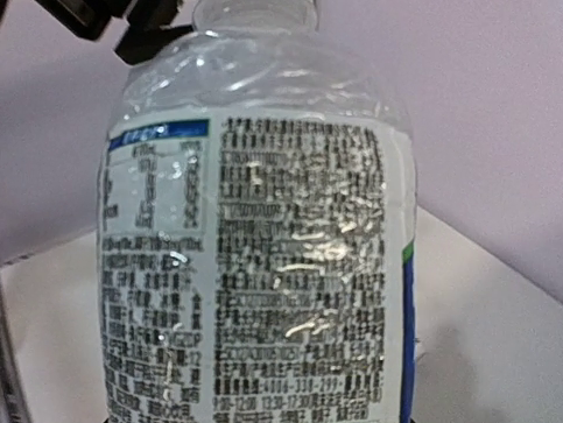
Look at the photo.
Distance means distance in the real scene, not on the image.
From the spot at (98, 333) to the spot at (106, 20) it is 0.42 m.
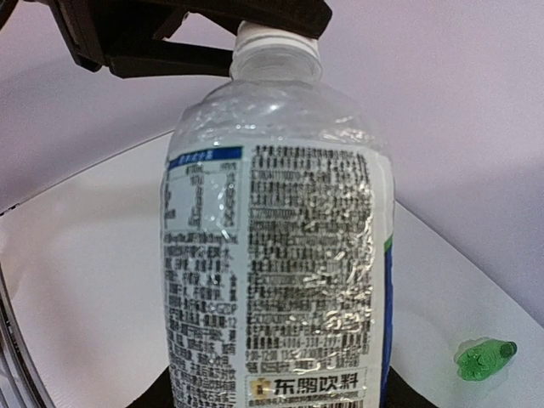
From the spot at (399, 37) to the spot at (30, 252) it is 0.74 m.
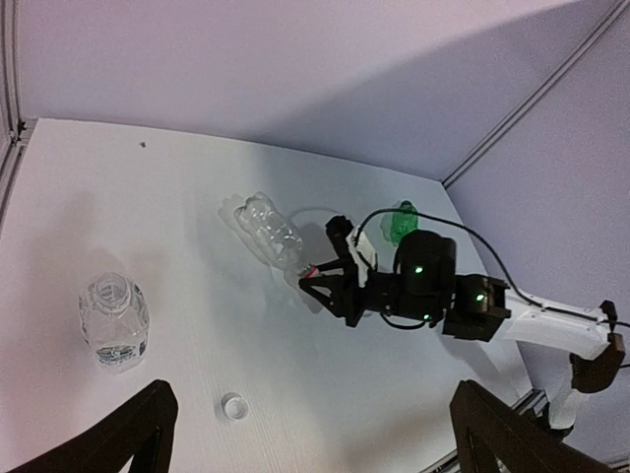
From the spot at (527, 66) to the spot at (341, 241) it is 0.74 m.
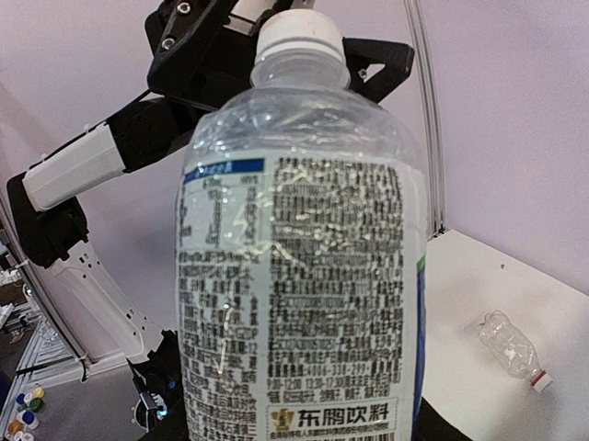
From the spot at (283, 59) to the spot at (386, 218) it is 0.06 m.
